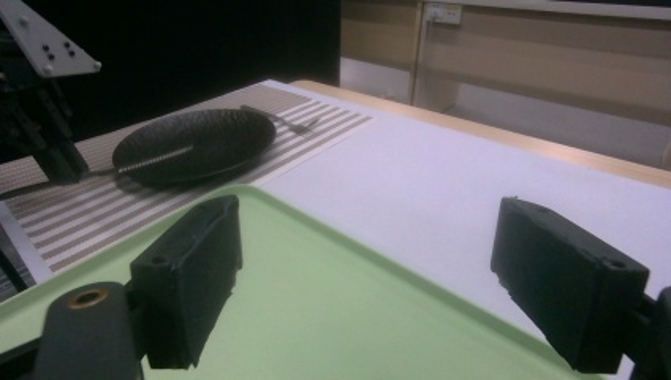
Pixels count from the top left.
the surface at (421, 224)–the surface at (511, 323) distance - 0.13 m.
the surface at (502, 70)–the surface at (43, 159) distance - 1.33 m.
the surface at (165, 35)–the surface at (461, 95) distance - 1.10 m.
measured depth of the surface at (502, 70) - 1.24 m.
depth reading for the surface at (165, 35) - 0.66 m.
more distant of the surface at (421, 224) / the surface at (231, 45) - The surface at (231, 45).
